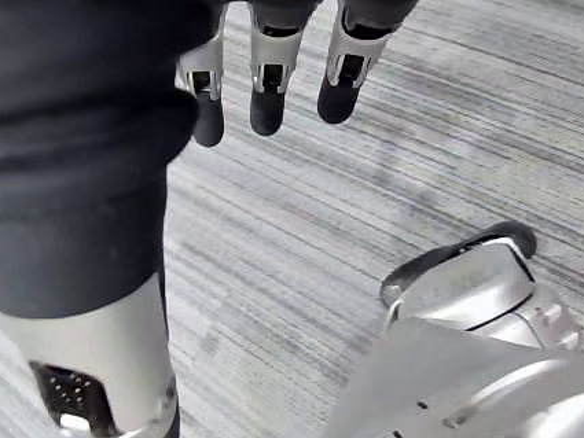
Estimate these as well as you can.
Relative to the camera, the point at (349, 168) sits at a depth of 0.597 metres.
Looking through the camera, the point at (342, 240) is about 0.594 metres away.
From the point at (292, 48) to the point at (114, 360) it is 0.139 metres.
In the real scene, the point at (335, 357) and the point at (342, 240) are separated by 0.160 metres, point to point.
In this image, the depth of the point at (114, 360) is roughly 0.064 metres.
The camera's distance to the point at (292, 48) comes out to 0.166 metres.
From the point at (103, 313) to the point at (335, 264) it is 0.544 metres.
